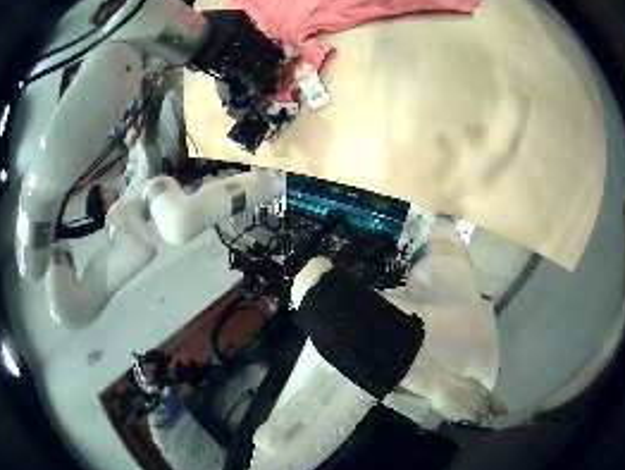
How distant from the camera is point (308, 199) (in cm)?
47.6

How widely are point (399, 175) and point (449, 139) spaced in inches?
4.12

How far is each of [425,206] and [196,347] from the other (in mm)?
1888

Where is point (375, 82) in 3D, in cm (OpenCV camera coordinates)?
(10.6, -25.2, 22.9)

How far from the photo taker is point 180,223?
0.965ft

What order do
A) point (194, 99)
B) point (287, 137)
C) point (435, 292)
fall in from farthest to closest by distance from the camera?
point (194, 99) > point (287, 137) > point (435, 292)

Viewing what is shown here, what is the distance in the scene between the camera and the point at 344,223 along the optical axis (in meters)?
0.451

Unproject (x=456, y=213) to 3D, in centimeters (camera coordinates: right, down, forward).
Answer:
(24.8, -3.5, 25.7)

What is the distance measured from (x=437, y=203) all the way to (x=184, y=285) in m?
2.092

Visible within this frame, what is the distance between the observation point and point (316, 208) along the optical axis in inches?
18.83

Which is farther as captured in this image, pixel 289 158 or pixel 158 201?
pixel 289 158

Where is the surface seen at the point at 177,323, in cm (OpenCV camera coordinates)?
(-124.0, 82.7, 131.6)

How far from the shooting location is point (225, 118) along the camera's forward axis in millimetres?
432

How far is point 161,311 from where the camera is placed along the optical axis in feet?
4.236

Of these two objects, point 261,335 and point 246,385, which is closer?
point 246,385

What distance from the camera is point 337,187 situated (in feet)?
1.361

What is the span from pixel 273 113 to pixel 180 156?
1.269m

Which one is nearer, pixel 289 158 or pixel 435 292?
pixel 435 292

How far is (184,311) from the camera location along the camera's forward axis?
1.422 metres

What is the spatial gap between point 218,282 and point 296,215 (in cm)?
166.4

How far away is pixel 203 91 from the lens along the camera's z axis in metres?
0.427

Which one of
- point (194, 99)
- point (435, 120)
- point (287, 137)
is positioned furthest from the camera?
point (194, 99)

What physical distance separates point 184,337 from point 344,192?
71.37 inches
